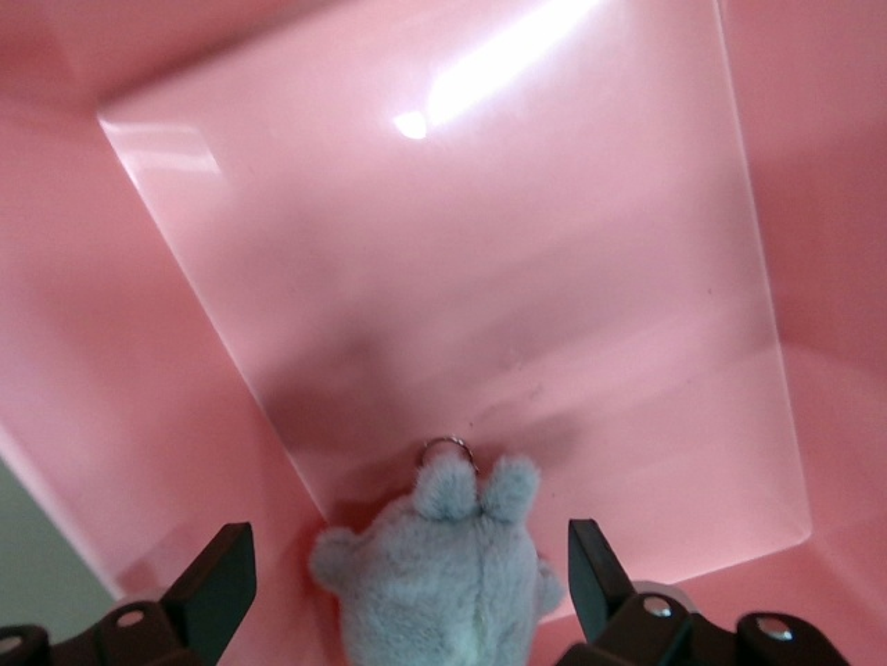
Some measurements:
The distance separating the rectangular pink plastic bin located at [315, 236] from the fingertips is 11.6 cm.
The end effector reaches the grey-blue furry plush keychain toy with its fingertips after moving 1.1 cm right, 3.7 cm down and 3.1 cm forward.
